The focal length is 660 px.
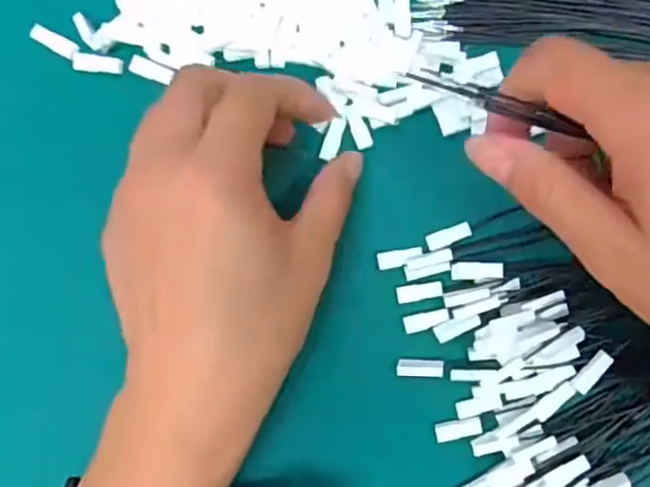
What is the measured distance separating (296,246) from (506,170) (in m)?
0.082

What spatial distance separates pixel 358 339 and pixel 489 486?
8.1 centimetres

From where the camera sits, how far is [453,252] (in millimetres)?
275

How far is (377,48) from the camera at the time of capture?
28.7 cm

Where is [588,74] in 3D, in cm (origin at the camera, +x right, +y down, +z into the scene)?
(7.6, -4.8, 18.0)

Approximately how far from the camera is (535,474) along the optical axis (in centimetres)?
25.5

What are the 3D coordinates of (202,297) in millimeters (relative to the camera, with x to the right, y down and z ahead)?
(-37, 19, 226)

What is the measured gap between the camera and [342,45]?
0.953 ft

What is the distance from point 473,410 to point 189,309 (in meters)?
0.123

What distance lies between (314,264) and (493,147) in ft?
0.269

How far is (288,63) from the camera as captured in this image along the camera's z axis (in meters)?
0.300

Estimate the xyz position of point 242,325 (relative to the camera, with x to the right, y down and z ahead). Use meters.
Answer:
(-0.025, 0.029, 0.231)

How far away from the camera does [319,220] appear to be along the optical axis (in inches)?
10.14

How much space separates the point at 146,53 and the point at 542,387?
22.1 centimetres

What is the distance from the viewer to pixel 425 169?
0.286 metres

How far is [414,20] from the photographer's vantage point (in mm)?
291

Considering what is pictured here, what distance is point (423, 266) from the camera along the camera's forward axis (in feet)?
0.902
